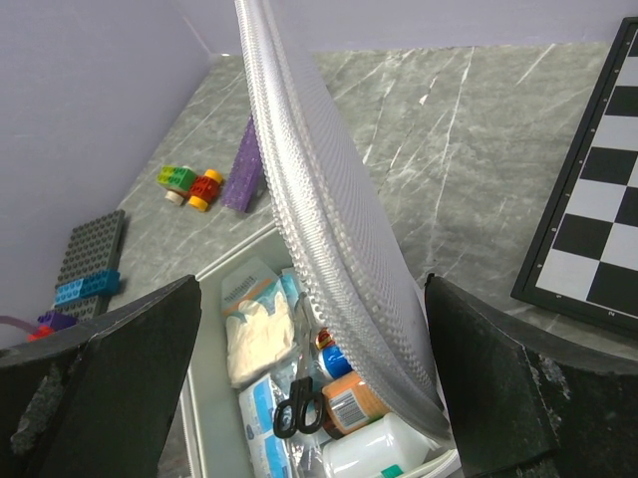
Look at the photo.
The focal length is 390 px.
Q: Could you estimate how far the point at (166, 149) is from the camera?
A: Roughly 743 millimeters.
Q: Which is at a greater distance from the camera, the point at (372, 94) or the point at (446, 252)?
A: I'd go with the point at (372, 94).
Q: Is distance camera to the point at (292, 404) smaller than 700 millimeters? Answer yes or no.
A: yes
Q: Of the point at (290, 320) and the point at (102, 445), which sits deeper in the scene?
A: The point at (290, 320) is farther.
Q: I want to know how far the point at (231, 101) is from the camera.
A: Estimated at 713 millimeters.
